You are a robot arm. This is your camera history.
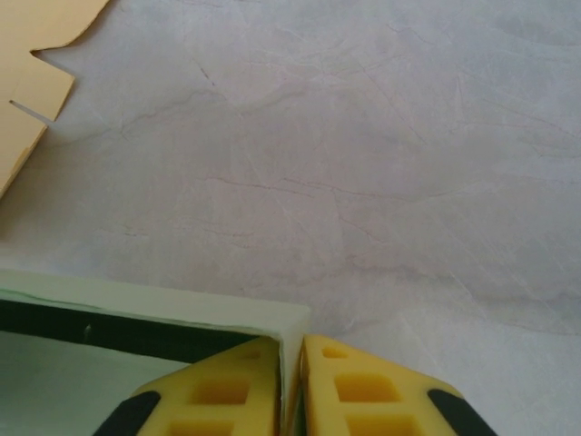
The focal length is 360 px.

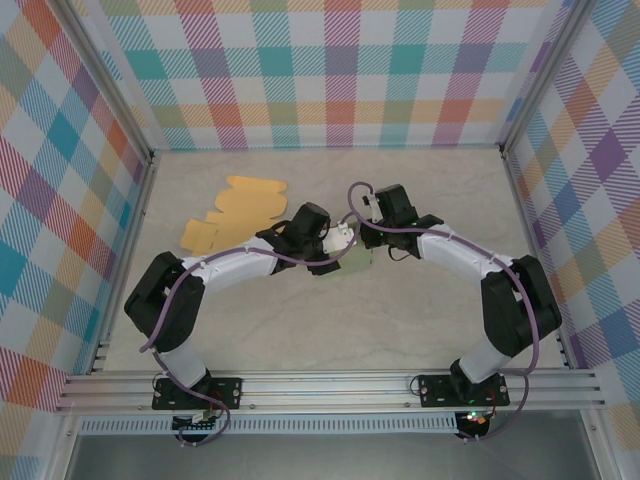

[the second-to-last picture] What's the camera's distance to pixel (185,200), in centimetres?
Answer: 21.9
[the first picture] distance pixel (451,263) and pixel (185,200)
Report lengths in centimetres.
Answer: 15.5
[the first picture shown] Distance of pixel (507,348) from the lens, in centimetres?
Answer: 17.0
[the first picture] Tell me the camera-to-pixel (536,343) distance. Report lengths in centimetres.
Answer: 16.8
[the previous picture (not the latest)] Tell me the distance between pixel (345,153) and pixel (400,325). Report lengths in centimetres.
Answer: 9.8
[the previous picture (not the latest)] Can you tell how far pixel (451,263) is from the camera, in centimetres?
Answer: 18.3
